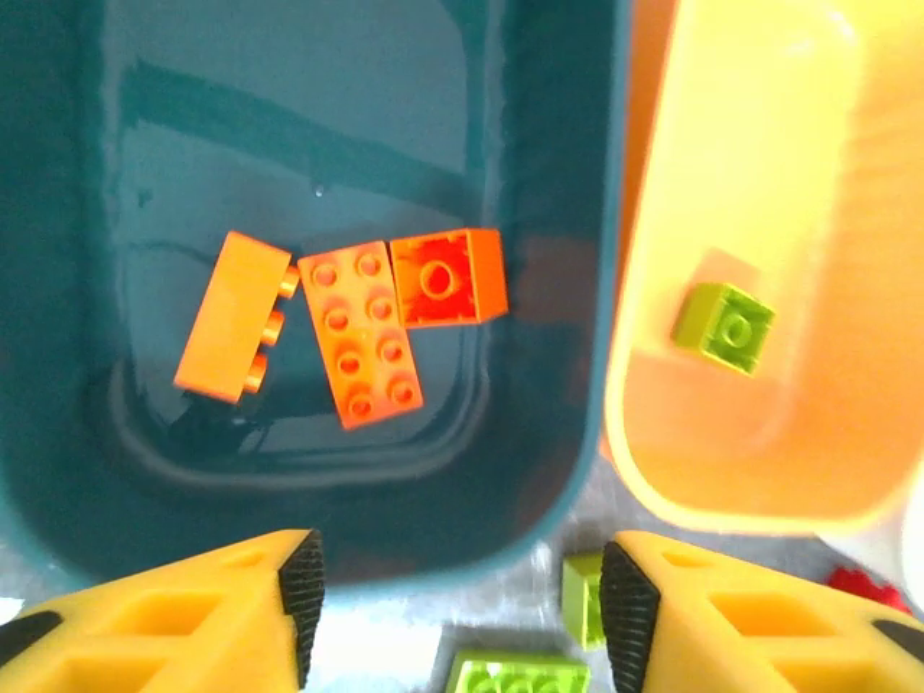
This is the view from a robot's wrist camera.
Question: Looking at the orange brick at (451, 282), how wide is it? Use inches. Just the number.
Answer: 1.5

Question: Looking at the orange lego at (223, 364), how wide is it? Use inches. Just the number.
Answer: 0.9

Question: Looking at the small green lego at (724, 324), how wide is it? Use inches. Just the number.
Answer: 1.5

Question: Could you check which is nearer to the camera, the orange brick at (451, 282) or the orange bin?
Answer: orange brick

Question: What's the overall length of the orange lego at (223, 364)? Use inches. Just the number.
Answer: 1.9

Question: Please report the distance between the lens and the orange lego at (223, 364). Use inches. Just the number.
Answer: 6.7

